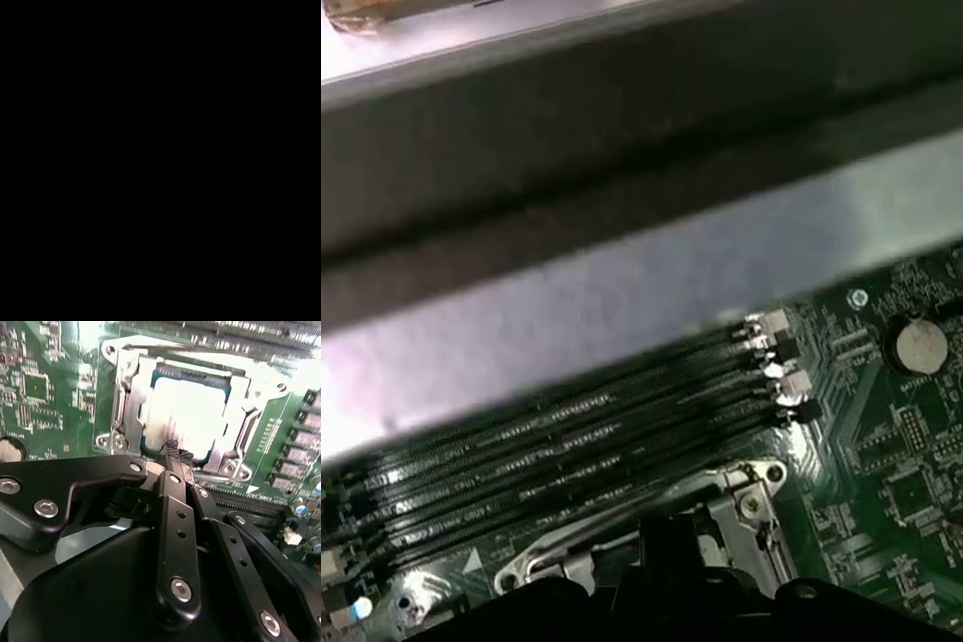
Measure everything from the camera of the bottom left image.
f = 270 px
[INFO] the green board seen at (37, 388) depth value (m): 0.16
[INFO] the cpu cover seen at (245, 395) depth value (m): 0.14
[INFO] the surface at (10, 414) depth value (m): 0.17
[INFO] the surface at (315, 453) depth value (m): 0.16
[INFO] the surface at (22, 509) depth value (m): 0.07
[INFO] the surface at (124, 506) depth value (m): 0.11
